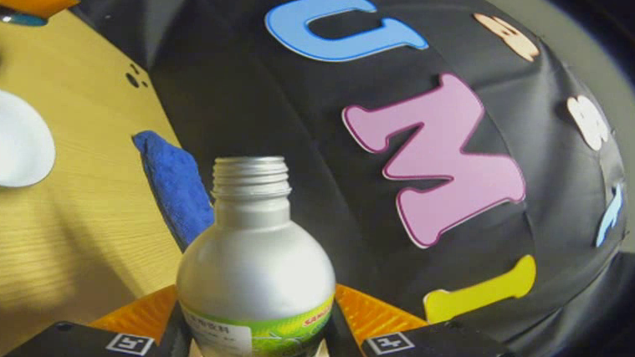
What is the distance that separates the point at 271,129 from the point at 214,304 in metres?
0.422

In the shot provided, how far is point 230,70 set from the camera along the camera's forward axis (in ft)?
1.516

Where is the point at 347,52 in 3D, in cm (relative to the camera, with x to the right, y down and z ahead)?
(7.9, -28.7, 44.3)

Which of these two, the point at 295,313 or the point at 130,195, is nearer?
the point at 295,313

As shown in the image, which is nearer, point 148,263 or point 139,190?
point 148,263

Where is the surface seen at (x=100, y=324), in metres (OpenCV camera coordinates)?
(-0.083, 0.067, 0.054)

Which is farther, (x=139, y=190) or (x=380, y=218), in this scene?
(x=380, y=218)

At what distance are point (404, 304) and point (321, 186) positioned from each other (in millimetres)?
347

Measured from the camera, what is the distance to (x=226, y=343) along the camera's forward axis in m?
0.074

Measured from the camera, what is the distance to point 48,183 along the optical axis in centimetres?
10.2

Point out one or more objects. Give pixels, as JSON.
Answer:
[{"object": "water bottle", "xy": [256, 271]}]

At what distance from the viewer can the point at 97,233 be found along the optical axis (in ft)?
0.456

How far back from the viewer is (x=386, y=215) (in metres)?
0.456

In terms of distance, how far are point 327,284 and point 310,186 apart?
366 millimetres

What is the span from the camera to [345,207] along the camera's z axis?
0.459 m

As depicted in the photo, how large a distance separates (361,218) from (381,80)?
0.302 m

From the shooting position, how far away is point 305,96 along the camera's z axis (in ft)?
1.502

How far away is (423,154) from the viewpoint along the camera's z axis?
0.450m
